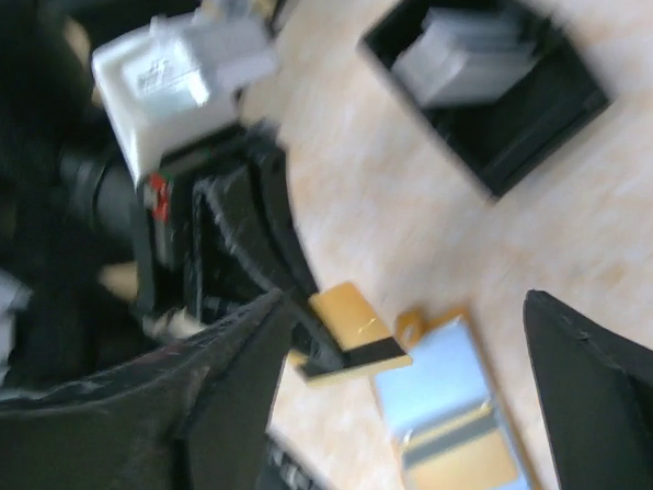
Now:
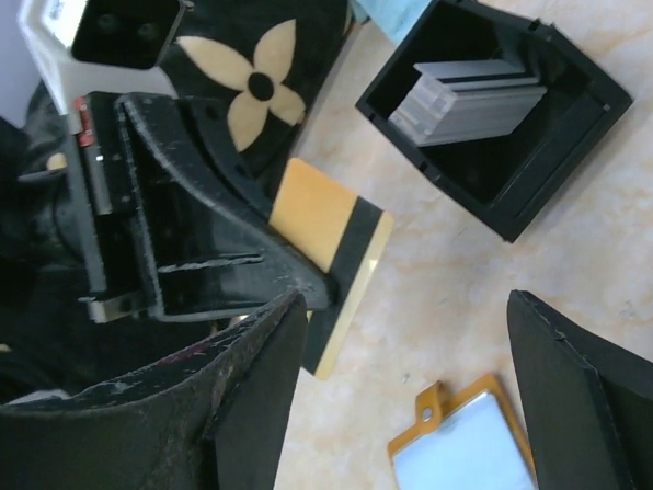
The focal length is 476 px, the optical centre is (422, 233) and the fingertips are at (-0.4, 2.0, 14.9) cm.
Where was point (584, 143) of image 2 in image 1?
[569, 129]
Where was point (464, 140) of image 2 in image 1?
[462, 103]
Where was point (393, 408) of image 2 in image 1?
[374, 320]
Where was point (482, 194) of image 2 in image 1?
[479, 155]
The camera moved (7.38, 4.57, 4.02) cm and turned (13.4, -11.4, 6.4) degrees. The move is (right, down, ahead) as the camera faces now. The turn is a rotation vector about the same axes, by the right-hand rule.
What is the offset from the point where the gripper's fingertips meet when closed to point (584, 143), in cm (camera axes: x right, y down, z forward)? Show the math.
Match in image 1: (569, 129)
Lens distortion: small
Without the rotation = (569, 129) rotated by (-13.4, 11.4, -6.4) degrees = (668, 216)
Parallax in x = 668 − 584 = 84 px
Pixels from centre = 668 − 422 = 246 px
Depth = (focal length × move right − pixels from centre × move ahead) ÷ parallax = (476 × 7.38 − 246 × 4.02) ÷ 84 = (3512.88 − 988.92) ÷ 84 = 2523.96 ÷ 84 = 30.0 cm
Right of the camera = (x − centre x) × depth ÷ focal length = (584 − 422) × 30.0 ÷ 476 = 10.2 cm
Down from the camera = (y − centre y) × depth ÷ focal length = (143 − 233) × 30.0 ÷ 476 = -5.7 cm
From the fingertips = (right, down, depth) − fingertips = (10.2, -5.7, 30.0) − (-0.4, 2.0, 14.9) = (10.6, -7.7, 15.1) cm
Is that point where the fingertips would close? no
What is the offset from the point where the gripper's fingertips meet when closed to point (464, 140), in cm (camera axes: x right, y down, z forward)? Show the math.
Match in image 1: (462, 103)
Lens distortion: small
Without the rotation = (462, 103) rotated by (-13.4, 11.4, -6.4) degrees = (548, 206)
Parallax in x = 548 − 464 = 84 px
Pixels from centre = 548 − 422 = 126 px
Depth = (focal length × move right − pixels from centre × move ahead) ÷ parallax = (476 × 7.38 − 126 × 4.02) ÷ 84 = (3512.88 − 506.52) ÷ 84 = 3006.36 ÷ 84 = 35.8 cm
Right of the camera = (x − centre x) × depth ÷ focal length = (464 − 422) × 35.8 ÷ 476 = 3.2 cm
Down from the camera = (y − centre y) × depth ÷ focal length = (140 − 233) × 35.8 ÷ 476 = -7.0 cm
From the fingertips = (right, down, depth) − fingertips = (3.2, -7.0, 35.8) − (-0.4, 2.0, 14.9) = (3.6, -9.0, 20.9) cm
Is that point where the fingertips would close? no
